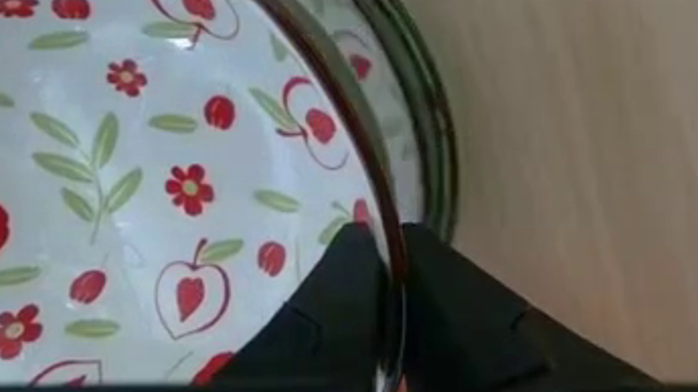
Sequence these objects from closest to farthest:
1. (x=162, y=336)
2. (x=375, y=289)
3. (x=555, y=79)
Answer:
(x=375, y=289) < (x=162, y=336) < (x=555, y=79)

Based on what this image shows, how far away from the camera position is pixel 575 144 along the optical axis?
0.175 meters

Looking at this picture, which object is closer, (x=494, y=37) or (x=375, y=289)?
(x=375, y=289)

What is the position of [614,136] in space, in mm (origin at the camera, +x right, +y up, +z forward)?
(68, 16, 169)

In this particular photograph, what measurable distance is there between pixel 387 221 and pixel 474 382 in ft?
0.106

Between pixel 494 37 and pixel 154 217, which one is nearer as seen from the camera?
pixel 154 217

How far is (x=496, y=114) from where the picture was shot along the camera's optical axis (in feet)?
0.606

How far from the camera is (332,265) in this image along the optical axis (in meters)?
0.089

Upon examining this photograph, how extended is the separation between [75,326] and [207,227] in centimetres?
3.8

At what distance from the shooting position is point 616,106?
0.548 feet

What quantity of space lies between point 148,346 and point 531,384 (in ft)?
0.367

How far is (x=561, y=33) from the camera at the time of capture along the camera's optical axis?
0.169 metres

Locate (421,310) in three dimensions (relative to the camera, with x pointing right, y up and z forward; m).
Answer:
(0.009, -0.014, 0.084)

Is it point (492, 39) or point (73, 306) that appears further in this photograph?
point (492, 39)

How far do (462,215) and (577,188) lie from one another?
36 millimetres

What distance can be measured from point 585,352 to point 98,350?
118 mm

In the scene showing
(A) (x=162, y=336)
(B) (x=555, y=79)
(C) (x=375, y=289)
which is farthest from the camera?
(B) (x=555, y=79)

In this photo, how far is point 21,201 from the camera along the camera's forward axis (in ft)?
0.504

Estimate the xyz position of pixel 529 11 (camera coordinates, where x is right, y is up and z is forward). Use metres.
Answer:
(0.048, 0.049, 0.172)

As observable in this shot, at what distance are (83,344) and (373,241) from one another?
88 millimetres

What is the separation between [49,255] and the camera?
0.508 feet

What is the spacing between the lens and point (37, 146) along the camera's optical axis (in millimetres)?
152

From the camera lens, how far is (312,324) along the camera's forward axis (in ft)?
0.236
